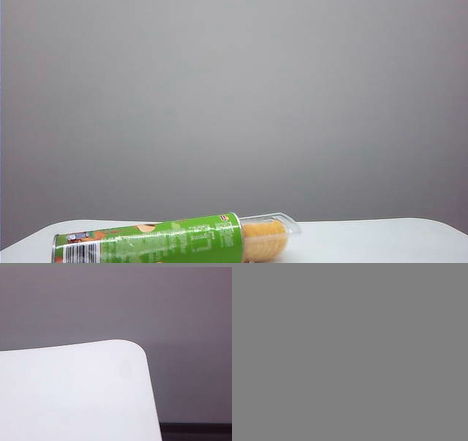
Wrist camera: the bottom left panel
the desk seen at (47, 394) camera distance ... 39.4 centimetres
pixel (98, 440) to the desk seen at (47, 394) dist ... 10.9 centimetres
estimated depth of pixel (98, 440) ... 33.3 centimetres
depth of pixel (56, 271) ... 72.9 centimetres
